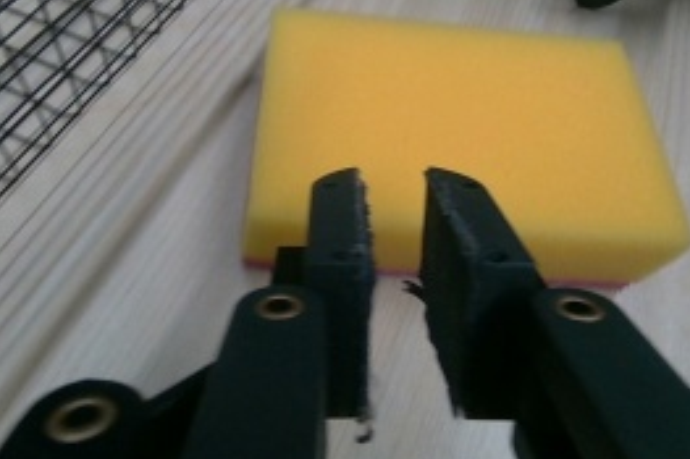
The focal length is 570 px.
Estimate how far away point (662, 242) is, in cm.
14.3
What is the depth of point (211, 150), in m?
0.17
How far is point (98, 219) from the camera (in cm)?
15.5
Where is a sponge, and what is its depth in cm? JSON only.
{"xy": [457, 127], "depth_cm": 15.1}
